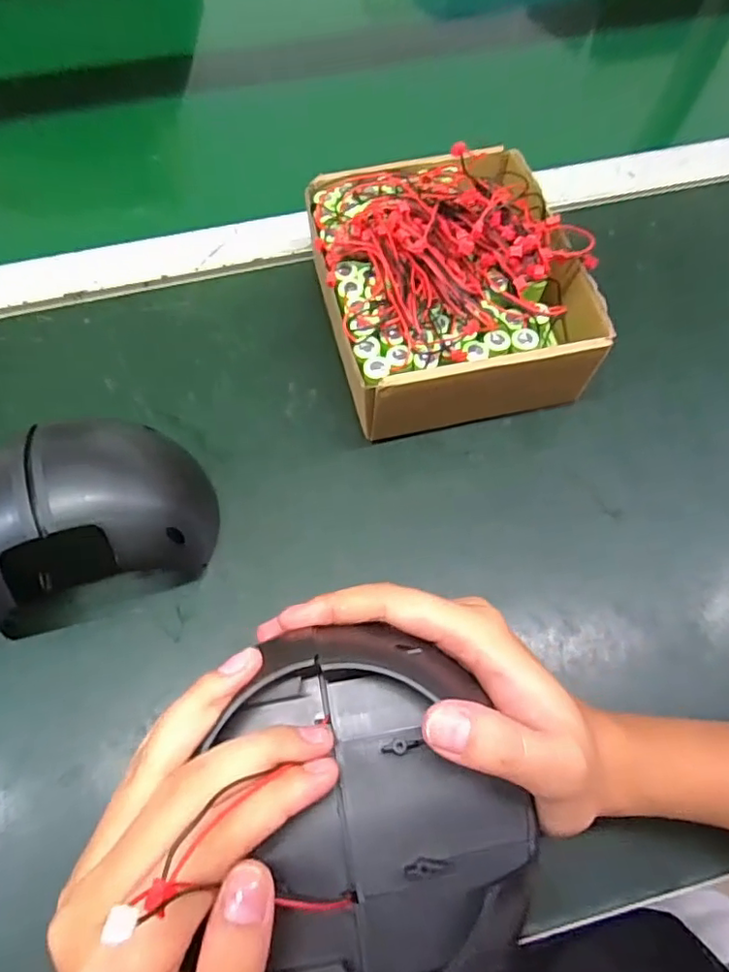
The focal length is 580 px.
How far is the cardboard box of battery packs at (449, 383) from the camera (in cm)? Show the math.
Opposite edges: (330, 327), (592, 276)
True size: about 15.8 cm
Apparent size = sqrt((592 - 330)^2 + (327 - 276)^2) = 267 px
Distance = focal length * true size / apparent size = 580 * 15.8 / 267 = 34.3 cm
